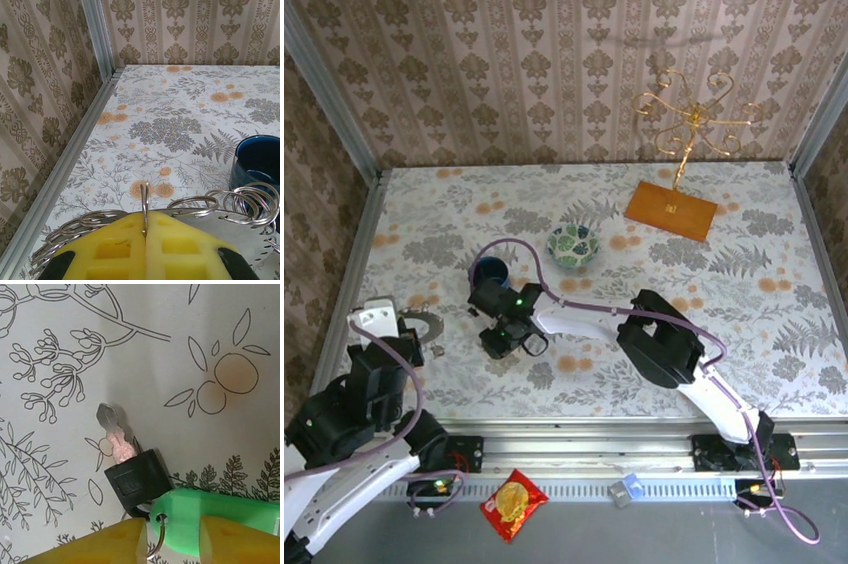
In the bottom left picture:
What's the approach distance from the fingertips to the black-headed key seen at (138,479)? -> 11mm
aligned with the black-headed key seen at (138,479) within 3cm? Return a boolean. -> true
